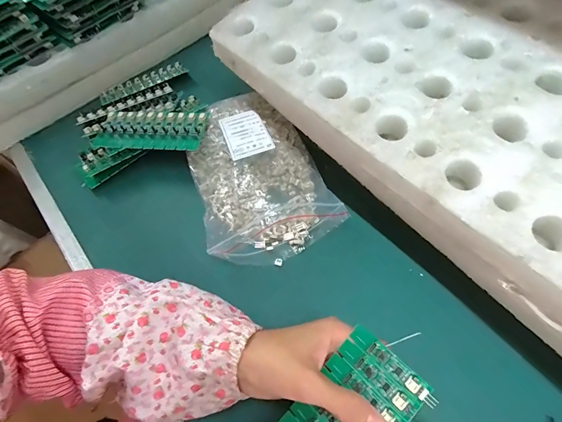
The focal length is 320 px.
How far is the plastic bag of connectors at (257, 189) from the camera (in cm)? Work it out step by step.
Edges: (210, 105), (302, 250)
Actual size ≈ 20.7 cm
Apparent size = √((302 − 210)² + (250 − 105)²) = 172 px
Distance from the camera = focal length × actual size ÷ apparent size = 320 × 20.7 ÷ 172 = 38.5 cm
